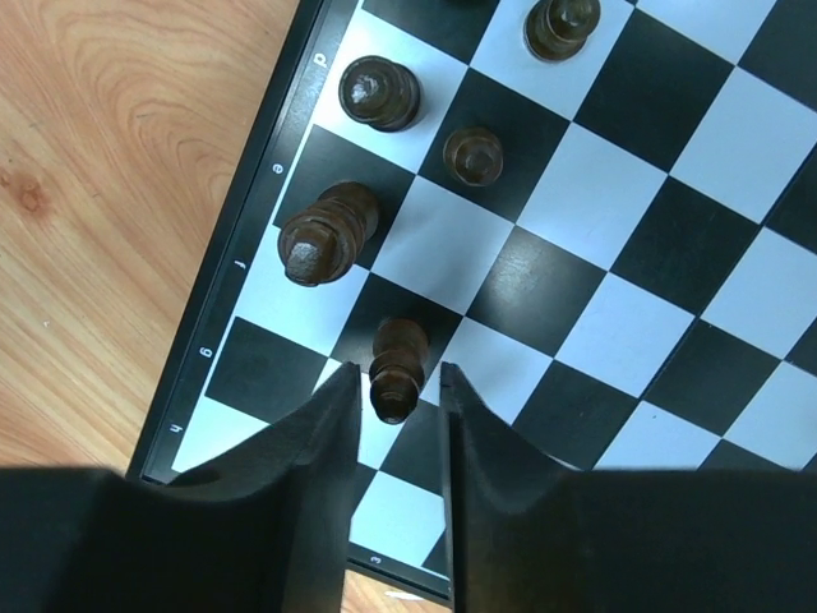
Question: Left or right of the gripper: the small dark pawn located at (549, 28)?
Answer: Right.

Question: Determine how far the end effector tips are from the board located at (688, 296).
Answer: 4 inches.

Question: How far in the gripper's pointing direction does the small dark pawn located at (549, 28) lie beyond the fingertips?
Answer: 2 inches.

